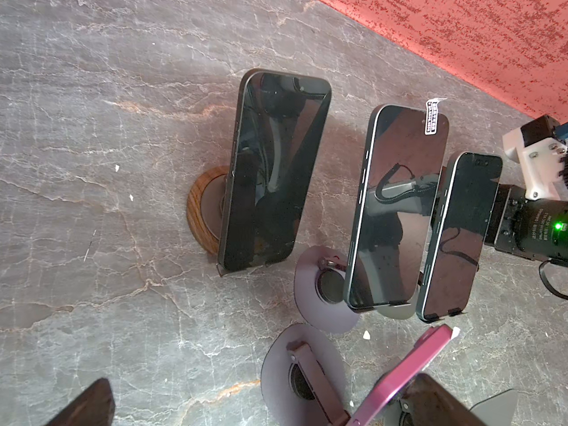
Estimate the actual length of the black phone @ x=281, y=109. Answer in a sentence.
I'd say 5.7 in.
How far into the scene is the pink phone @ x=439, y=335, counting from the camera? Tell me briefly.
Close to 6.4 in.
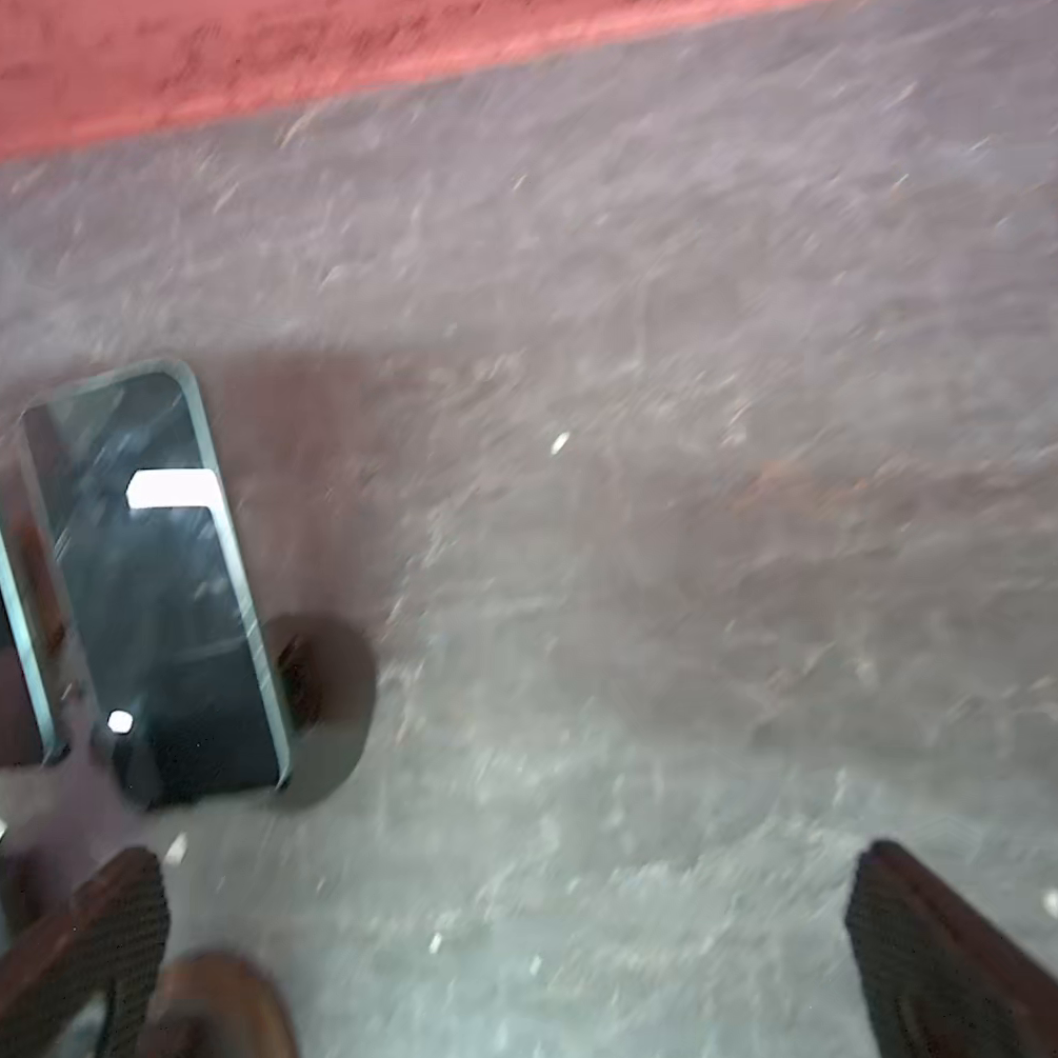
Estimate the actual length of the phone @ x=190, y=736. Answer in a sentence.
I'd say 5.6 in.
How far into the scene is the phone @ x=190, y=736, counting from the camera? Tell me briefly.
Close to 10.0 in.
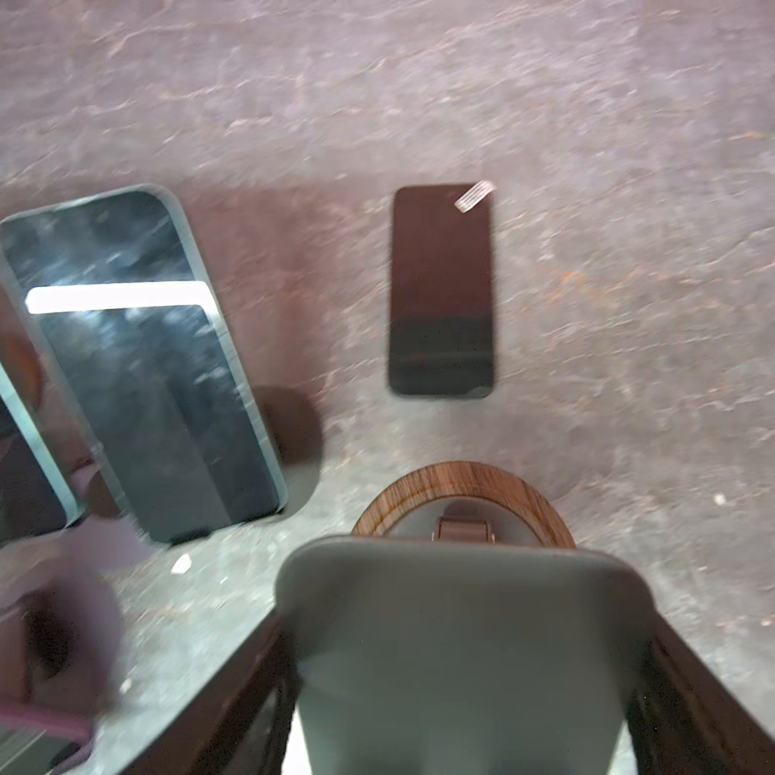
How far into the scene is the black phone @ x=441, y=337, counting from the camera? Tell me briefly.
Close to 11.3 in.
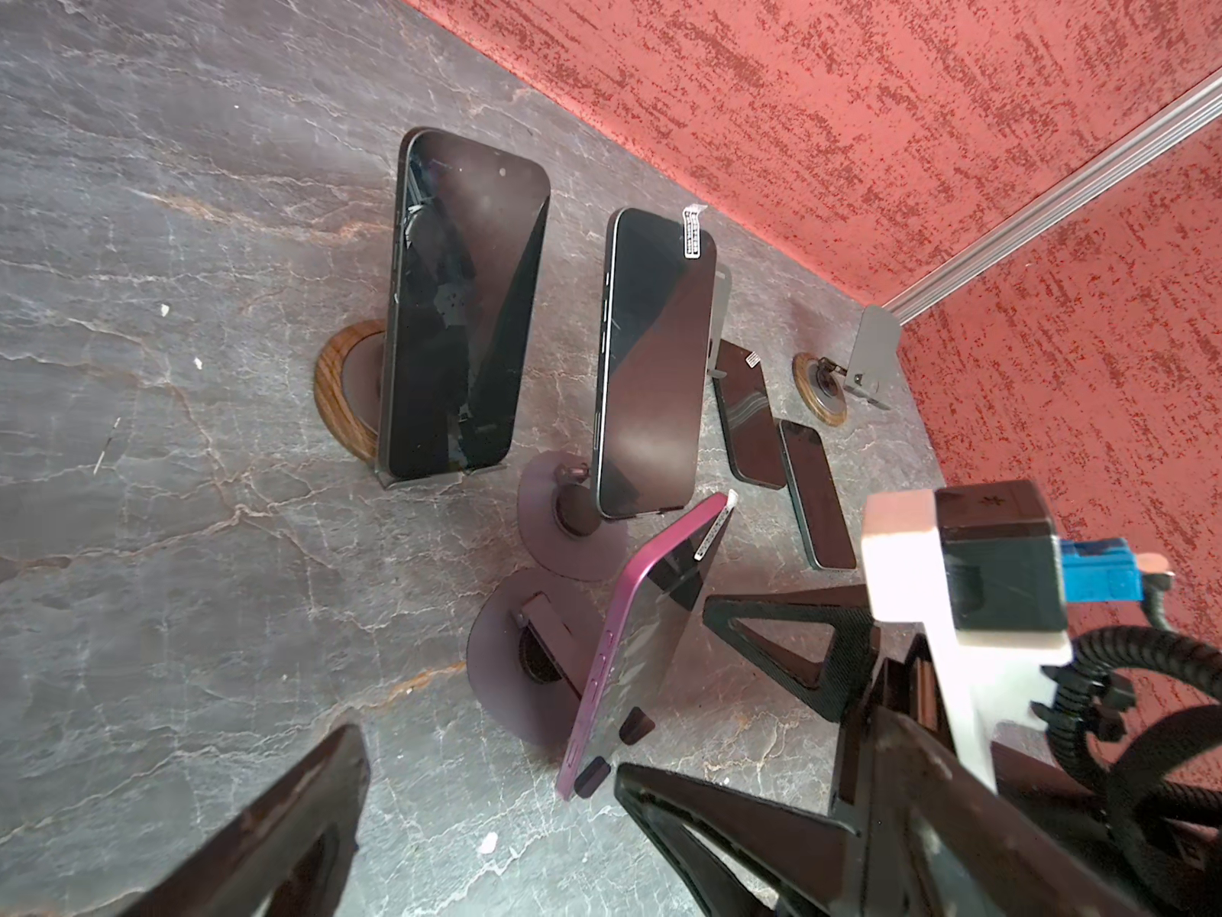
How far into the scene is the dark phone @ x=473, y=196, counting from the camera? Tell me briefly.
Close to 8.8 in.
